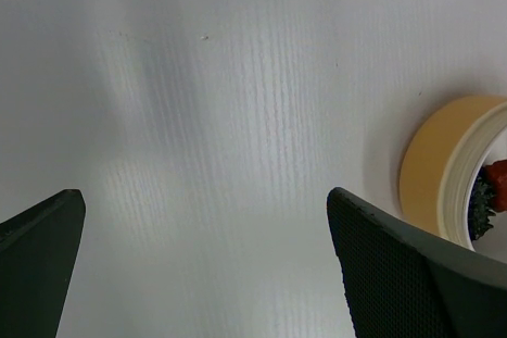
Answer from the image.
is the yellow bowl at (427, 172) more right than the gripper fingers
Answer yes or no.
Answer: Yes.
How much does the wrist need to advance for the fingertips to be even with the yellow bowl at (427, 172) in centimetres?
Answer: 7.9 centimetres.
